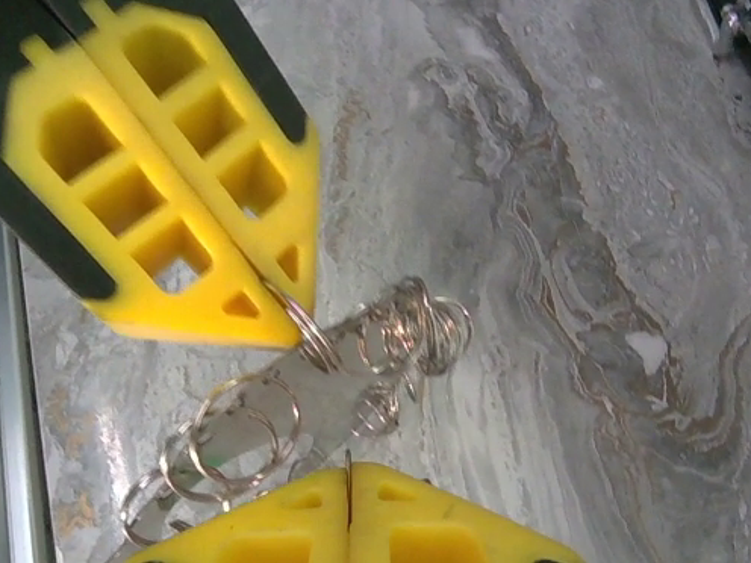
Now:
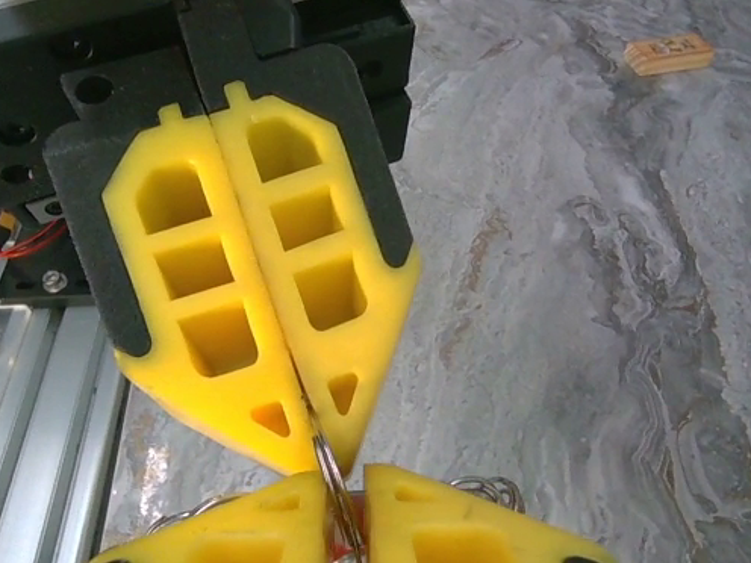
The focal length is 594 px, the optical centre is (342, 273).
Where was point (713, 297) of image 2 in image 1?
[563, 128]
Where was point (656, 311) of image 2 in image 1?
[515, 154]
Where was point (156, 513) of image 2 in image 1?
[97, 475]
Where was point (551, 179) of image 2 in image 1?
[396, 48]
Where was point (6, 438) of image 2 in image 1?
out of view
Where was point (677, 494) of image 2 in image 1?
[558, 314]
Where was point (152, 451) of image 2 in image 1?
[74, 420]
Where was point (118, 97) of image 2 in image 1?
moved
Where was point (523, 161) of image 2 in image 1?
[365, 36]
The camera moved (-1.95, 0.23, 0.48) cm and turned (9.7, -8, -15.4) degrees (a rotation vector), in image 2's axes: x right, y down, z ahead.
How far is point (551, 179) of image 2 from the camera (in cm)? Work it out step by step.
Same point in image 1: (396, 48)
Lens distortion: small
With the camera's turn undone = (396, 48) rotated by (-9.7, 8, 15.4) degrees = (520, 184)
Disparity in x = 520 - 551 = -31 px
Pixels from centre = 520 - 342 = 178 px
Depth = (focal length * move right - pixels from centre * move ahead) / disparity = (594 * (-1.95) - 178 * 0.48) / (-31) = (-1158.3 - 85.44) / (-31) = -1243.74 / (-31) = 40.1 cm
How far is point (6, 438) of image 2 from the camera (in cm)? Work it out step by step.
Same point in image 1: out of view, so can't triangulate
Estimated depth ~ 29.2 cm
